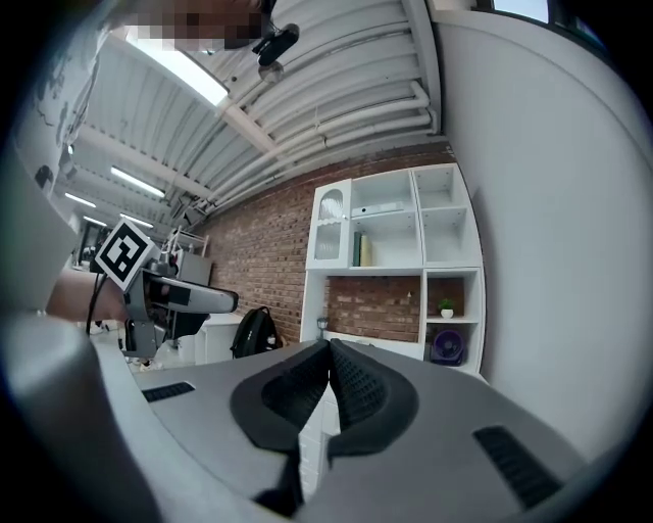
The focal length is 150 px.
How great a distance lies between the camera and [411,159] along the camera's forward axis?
4.087 ft

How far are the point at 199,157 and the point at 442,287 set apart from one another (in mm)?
3718

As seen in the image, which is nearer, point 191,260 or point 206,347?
point 206,347

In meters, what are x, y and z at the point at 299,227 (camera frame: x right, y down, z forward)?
(-0.327, -0.396, 1.656)

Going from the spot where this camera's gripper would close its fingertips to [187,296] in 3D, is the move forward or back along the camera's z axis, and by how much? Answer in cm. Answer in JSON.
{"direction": "forward", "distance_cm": 3.3}

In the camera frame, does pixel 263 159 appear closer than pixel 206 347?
No

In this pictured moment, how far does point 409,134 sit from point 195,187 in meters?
3.90

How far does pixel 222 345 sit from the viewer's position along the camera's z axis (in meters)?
1.22

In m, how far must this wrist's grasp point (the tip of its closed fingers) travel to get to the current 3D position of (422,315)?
0.81

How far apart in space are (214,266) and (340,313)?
99.90 inches

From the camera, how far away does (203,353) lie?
1215 mm

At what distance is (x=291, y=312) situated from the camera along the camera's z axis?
144.1 centimetres

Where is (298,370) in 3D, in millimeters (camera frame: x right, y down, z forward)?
(-16, 57, 72)

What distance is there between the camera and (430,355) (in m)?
0.67

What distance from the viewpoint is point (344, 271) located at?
39.42 inches

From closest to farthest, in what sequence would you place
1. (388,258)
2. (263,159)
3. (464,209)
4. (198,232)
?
1. (464,209)
2. (388,258)
3. (263,159)
4. (198,232)

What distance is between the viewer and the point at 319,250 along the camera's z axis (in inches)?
41.03

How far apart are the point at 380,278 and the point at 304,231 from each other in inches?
36.26

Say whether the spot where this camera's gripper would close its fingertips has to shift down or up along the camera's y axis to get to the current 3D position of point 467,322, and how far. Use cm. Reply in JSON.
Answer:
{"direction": "down", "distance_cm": 22.8}

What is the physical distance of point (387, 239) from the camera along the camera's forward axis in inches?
43.12

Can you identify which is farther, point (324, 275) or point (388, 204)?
point (324, 275)

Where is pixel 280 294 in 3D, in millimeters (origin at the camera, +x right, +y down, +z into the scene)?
(-514, 330, 1557)

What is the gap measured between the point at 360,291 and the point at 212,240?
3.20 metres

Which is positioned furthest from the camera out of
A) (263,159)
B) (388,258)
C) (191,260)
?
(191,260)

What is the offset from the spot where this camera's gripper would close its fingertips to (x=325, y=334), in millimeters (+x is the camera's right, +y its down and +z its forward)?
(-17, 498, 1022)

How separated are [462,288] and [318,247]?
38.68 inches

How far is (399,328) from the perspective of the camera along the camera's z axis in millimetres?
984
